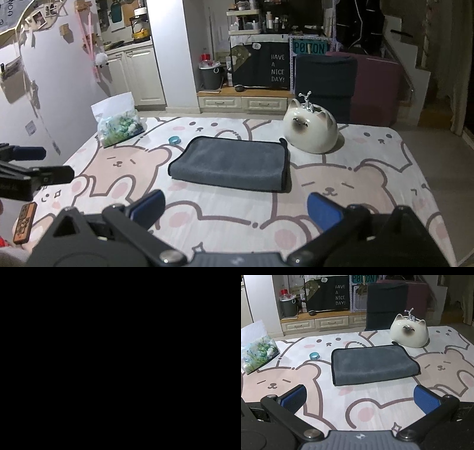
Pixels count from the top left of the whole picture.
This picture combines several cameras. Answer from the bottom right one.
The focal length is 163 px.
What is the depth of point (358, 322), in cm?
238.1
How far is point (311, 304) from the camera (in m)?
2.199
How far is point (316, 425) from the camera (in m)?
0.390
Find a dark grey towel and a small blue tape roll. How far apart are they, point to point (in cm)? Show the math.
Dark grey towel: pixel (373, 364), depth ≈ 58.0 cm
Small blue tape roll: pixel (314, 355), depth ≈ 63.5 cm
Offset in the image plane ≈ 23.0 cm
Depth offset = 63.5 − 58.0 = 5.5 cm
Straight-line distance = √(offset in the image plane² + depth offset²) = √(23.0² + 5.5²) = 23.6 cm
